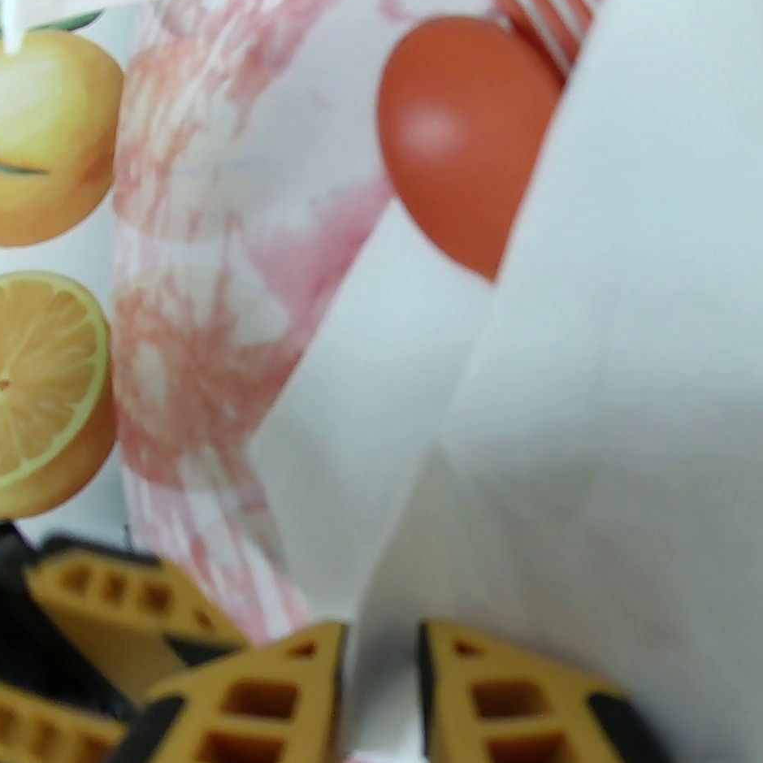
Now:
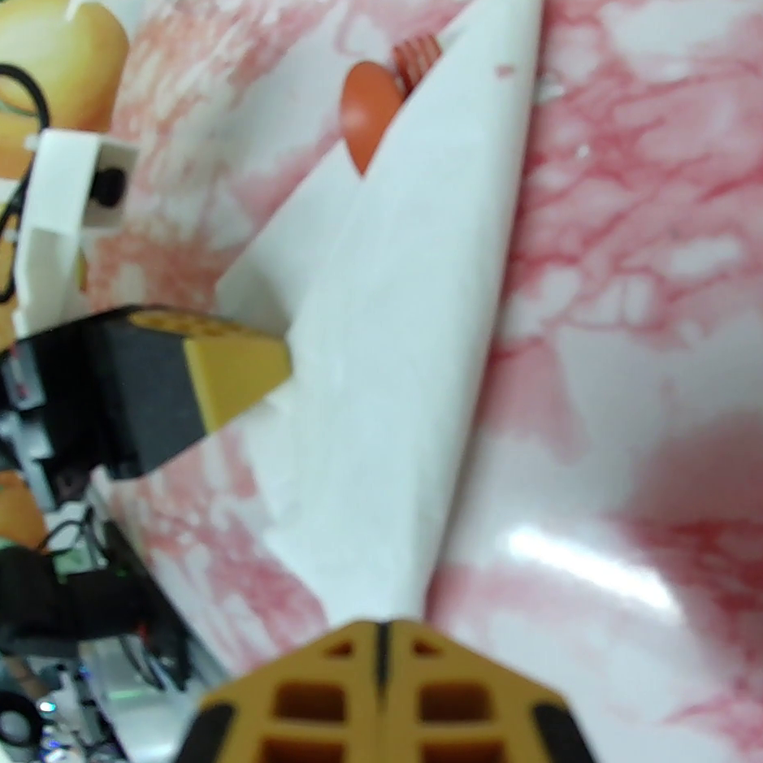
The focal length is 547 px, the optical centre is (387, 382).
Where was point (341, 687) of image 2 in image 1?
on the gripper
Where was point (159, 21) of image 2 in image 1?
[149, 43]
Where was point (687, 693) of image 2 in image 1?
out of view
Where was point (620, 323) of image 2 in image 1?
out of view
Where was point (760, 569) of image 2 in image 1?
out of view
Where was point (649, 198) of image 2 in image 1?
out of view
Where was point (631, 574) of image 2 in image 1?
out of view
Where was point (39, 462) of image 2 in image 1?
moved
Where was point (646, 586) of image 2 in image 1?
out of view
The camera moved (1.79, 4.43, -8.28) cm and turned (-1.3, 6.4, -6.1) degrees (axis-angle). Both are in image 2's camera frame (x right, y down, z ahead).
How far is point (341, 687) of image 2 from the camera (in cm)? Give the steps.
Same point in image 1: it moves with the camera, so can't triangulate
Estimated depth: about 6.7 cm
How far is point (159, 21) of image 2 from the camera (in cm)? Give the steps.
Same point in image 1: (149, 43)
Lens distortion: too large to triangulate
Estimated depth: about 40.8 cm
